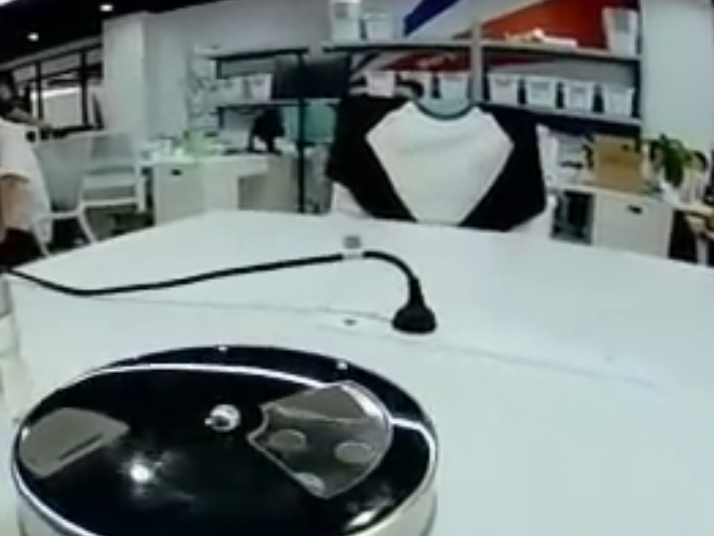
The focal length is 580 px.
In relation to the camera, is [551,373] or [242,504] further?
[551,373]

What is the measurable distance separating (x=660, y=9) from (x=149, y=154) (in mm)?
4346

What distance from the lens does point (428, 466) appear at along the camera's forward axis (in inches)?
2.64

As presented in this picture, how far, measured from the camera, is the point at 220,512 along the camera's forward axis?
5.5cm

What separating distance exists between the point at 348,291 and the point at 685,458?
1.209 ft

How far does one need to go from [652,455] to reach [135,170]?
3.55m

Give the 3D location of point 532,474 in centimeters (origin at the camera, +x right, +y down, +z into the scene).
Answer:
(9.2, 9.9, 26.8)

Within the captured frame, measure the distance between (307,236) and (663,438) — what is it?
660 millimetres

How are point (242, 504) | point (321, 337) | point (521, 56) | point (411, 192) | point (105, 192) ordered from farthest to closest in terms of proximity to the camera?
point (521, 56) → point (105, 192) → point (411, 192) → point (321, 337) → point (242, 504)

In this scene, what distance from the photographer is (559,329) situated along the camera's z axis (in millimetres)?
494

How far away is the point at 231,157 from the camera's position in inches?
149.02

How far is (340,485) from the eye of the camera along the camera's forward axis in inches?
2.43

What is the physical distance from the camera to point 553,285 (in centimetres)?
66.0

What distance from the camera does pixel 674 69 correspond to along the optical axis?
414.1cm

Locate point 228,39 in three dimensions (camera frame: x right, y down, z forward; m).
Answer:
(-1.224, -2.429, 5.620)

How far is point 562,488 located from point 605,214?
251.1cm

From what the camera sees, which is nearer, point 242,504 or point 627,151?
point 242,504

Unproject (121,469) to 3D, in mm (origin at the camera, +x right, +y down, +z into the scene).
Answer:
(-27, 23, 60)

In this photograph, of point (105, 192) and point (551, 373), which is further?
point (105, 192)

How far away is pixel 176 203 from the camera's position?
339.5 centimetres

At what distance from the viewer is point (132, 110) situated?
5.74 meters

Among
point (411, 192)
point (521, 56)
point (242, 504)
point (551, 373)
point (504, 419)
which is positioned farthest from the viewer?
point (521, 56)

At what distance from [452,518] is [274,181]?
4.07 metres
